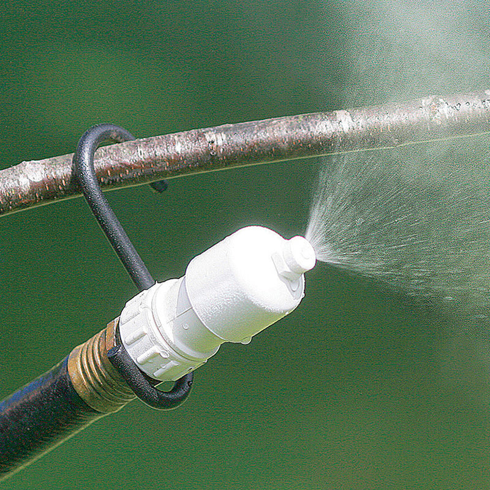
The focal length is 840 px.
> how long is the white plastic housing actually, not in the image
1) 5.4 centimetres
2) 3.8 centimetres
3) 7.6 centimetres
3) 7.6 centimetres
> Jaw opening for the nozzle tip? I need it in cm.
1.3 centimetres
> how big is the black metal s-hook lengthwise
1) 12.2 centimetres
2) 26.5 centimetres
1) 12.2 centimetres
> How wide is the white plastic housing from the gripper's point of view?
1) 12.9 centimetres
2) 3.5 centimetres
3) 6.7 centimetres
2) 3.5 centimetres
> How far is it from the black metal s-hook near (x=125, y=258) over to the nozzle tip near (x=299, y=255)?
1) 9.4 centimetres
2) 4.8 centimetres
1) 9.4 centimetres
